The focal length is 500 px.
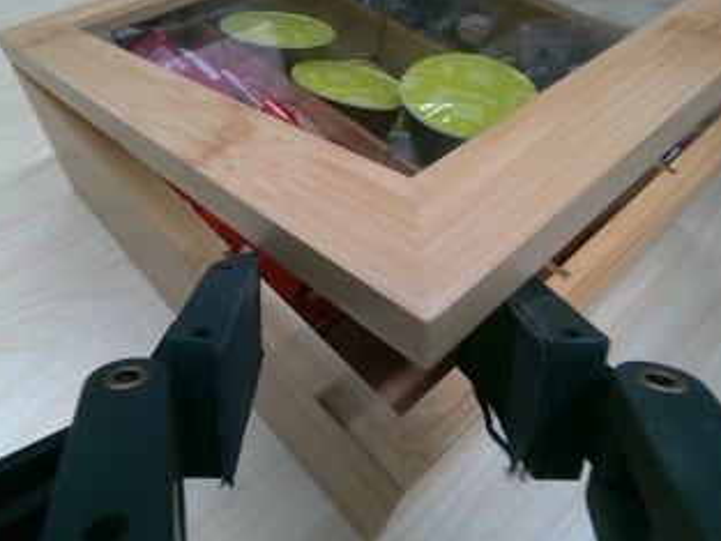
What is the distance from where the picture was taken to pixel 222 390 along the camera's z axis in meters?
0.07

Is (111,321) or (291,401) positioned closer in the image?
(291,401)

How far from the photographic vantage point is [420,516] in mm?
176

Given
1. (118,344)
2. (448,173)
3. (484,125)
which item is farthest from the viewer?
(118,344)

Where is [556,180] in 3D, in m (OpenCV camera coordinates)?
(0.034, -0.016, 0.090)

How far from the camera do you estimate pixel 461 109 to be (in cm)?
18.7

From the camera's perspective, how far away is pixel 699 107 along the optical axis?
0.385 ft

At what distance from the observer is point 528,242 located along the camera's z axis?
8.2cm

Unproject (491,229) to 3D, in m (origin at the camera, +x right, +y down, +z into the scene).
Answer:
(0.021, -0.007, 0.083)

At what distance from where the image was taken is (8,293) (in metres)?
0.22

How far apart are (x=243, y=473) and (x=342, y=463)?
0.197 feet

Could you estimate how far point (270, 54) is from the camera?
8.26 inches

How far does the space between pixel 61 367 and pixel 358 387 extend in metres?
0.14

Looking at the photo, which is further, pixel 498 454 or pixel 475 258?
pixel 498 454

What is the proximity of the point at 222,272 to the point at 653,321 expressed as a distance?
0.21 metres

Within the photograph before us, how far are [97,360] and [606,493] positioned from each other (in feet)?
0.64

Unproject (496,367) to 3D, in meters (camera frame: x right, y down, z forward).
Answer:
(0.023, 0.016, 0.086)

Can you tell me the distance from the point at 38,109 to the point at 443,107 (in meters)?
0.18

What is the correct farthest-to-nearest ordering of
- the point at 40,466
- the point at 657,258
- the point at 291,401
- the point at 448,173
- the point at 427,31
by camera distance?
1. the point at 657,258
2. the point at 427,31
3. the point at 291,401
4. the point at 448,173
5. the point at 40,466

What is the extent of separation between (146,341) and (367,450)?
0.13 meters

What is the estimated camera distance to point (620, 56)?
128 mm

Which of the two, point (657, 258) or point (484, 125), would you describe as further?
point (657, 258)

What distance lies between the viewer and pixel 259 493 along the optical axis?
0.17m
